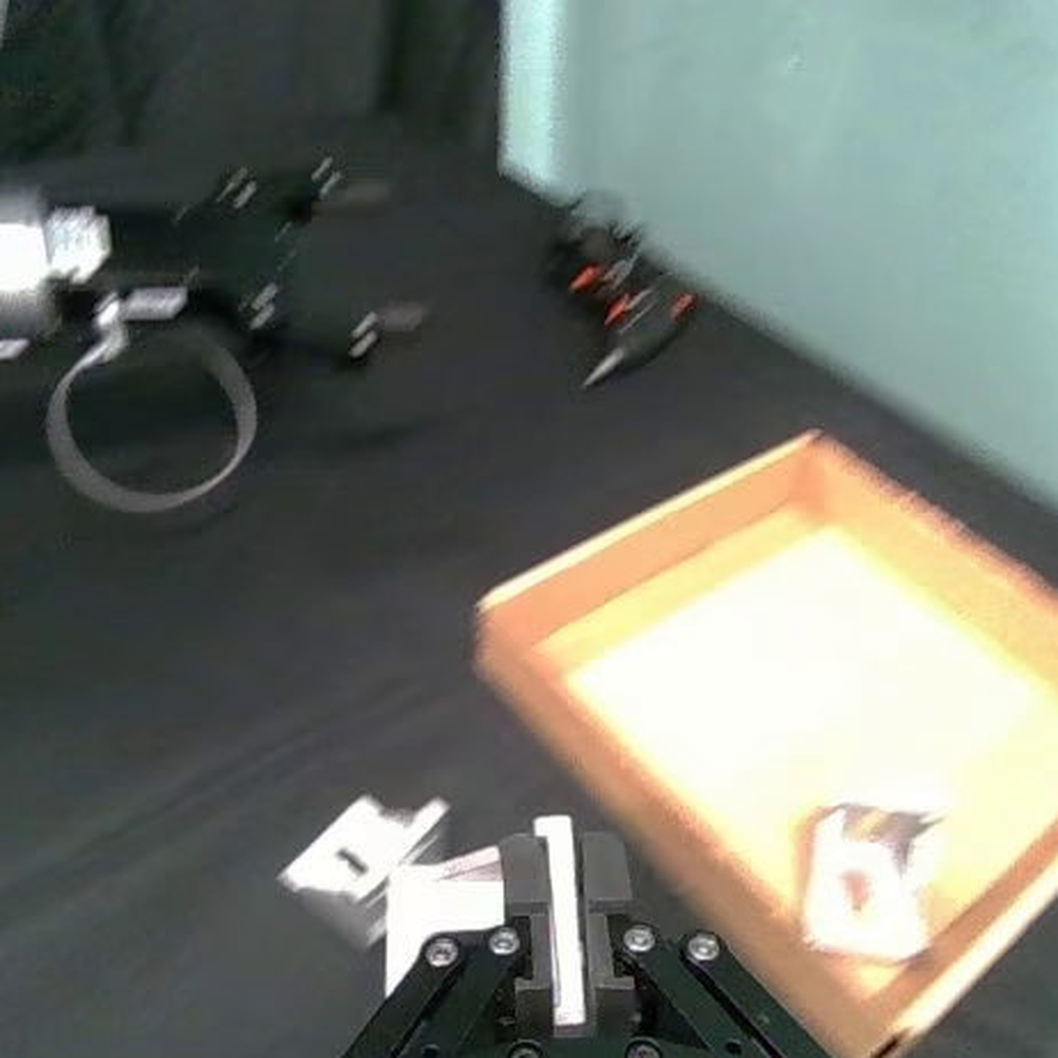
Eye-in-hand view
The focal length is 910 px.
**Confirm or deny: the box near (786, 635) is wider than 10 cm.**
Yes

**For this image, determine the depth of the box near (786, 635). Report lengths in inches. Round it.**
16

